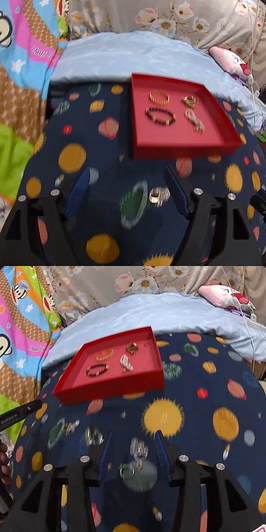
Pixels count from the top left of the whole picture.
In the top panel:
> Estimate depth: the red tray at (183, 147).
Roughly 183 mm
> Please report the distance between the lens and the spot at (186, 94).
Roughly 368 mm
> i need the depth for the navy planet-print cloth at (89, 155)
Roughly 207 mm
> Compute the depth of the spot at (130, 165) in camera coordinates.
Roughly 205 mm
> Please identify which of the spot at (177, 177) and the spot at (43, 135) is nearest the camera.
The spot at (177, 177)
> What distance separates the spot at (35, 202) from the camera?
Roughly 56 mm
> Distance of the spot at (123, 211) from camera < 60 mm? Answer yes or no.
No
> Find the depth of the spot at (36, 126).
Roughly 243 mm
